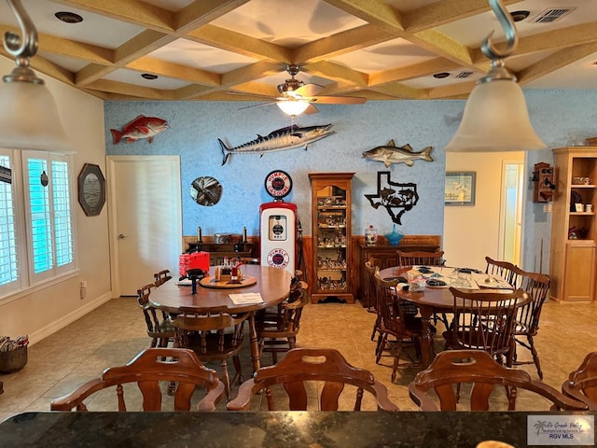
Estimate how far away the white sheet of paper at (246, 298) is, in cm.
302.1
